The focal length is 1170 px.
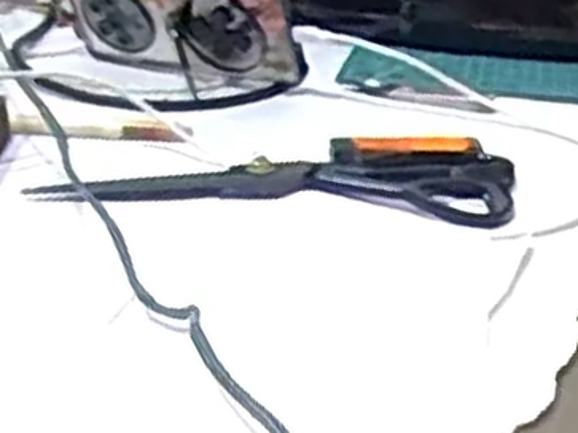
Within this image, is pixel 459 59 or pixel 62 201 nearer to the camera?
pixel 62 201

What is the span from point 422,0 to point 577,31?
0.123m

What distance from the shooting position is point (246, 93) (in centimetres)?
76.7

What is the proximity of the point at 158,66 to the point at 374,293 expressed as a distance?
235mm

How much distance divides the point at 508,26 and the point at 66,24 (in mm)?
325

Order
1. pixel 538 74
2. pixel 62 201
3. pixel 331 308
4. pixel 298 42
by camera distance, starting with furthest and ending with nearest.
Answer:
pixel 538 74
pixel 298 42
pixel 331 308
pixel 62 201

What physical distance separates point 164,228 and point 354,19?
29.6 centimetres

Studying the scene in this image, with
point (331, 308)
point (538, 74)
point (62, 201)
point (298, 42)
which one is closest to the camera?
point (62, 201)

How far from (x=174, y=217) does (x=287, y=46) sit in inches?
7.19

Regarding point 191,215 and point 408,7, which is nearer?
point 191,215

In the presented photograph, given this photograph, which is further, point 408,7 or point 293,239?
point 408,7

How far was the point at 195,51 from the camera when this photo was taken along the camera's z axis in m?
0.750

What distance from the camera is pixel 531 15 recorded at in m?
0.856

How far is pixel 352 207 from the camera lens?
604mm

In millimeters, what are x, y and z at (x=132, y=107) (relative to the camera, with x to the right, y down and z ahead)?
(-93, -65, 710)

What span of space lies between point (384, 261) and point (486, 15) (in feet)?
0.951

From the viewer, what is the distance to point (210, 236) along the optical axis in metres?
0.610

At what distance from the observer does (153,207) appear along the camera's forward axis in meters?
0.592

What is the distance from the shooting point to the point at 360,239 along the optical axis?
62.2 cm

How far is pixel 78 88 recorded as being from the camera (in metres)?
0.720

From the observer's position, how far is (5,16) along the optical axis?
89.0cm

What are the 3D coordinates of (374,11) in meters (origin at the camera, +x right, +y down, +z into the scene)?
(0.061, -0.145, 0.835)

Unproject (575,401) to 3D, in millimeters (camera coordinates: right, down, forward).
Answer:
(105, 68, 423)
